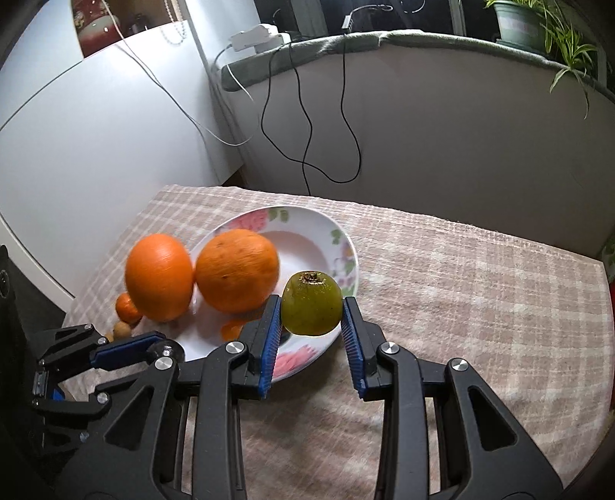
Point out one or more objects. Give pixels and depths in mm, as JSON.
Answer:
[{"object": "green fruit", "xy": [311, 303], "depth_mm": 107}]

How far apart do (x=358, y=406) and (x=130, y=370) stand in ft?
0.780

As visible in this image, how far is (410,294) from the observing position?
183 mm

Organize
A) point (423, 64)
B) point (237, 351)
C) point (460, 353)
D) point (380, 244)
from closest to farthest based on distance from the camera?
point (237, 351) → point (460, 353) → point (380, 244) → point (423, 64)

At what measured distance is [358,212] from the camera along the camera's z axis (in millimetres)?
263

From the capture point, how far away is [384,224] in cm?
24.2

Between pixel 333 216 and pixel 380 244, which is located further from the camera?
pixel 333 216

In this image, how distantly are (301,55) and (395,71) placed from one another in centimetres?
19.2

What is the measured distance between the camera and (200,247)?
0.237 metres

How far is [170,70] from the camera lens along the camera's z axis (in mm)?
393

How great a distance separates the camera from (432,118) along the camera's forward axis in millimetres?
373

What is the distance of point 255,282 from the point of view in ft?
0.551

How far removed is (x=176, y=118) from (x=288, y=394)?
0.620 m

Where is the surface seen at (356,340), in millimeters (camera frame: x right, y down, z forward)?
(18, 37, 85)

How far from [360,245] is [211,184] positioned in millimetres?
547

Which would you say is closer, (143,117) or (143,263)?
(143,263)

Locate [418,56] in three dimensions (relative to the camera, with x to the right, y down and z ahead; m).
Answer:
(0.196, -0.335, 0.292)

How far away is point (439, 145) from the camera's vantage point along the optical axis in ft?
1.334
